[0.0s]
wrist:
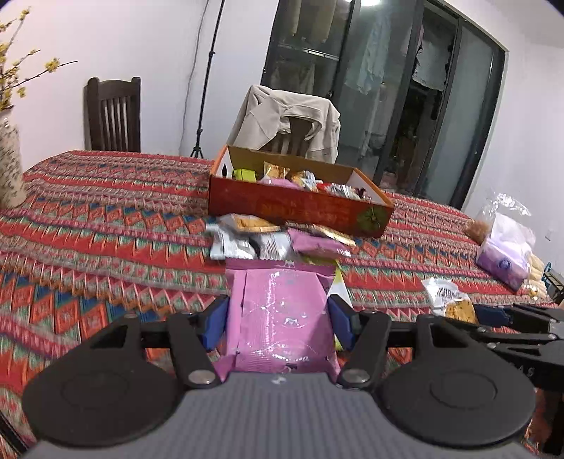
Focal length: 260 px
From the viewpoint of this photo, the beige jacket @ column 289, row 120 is 126 cm away.
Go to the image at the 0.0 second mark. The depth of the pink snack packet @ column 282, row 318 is 13 cm.
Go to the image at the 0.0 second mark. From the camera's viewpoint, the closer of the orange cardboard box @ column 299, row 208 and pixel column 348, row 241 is pixel column 348, row 241.
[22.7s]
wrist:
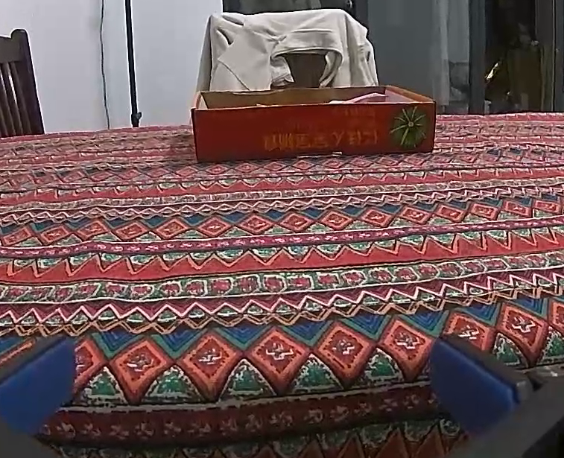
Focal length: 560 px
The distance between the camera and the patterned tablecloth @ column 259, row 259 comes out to 42 cm.
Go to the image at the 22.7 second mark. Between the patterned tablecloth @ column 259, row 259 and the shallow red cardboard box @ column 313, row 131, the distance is 34 cm.
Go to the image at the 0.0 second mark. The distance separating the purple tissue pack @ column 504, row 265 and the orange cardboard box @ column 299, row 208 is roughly 48 cm.
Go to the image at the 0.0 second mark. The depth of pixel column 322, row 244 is 33 cm.
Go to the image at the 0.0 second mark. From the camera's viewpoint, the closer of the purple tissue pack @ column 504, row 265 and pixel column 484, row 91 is the purple tissue pack @ column 504, row 265.
